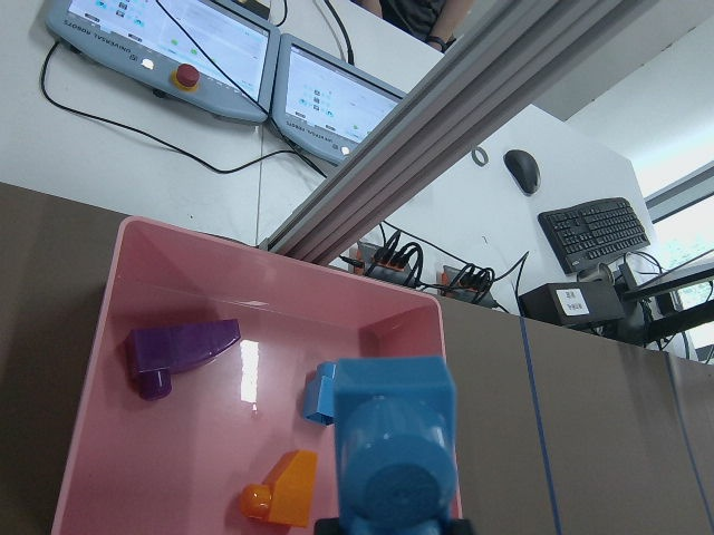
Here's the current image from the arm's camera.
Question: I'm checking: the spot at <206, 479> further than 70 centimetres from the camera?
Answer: No.

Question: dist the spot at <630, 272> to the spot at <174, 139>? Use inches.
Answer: 38.3

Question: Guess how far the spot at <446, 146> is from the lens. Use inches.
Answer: 15.6

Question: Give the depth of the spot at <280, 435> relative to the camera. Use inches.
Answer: 19.8

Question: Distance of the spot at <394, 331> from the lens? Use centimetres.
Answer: 59.9

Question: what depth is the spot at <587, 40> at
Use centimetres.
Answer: 32.7

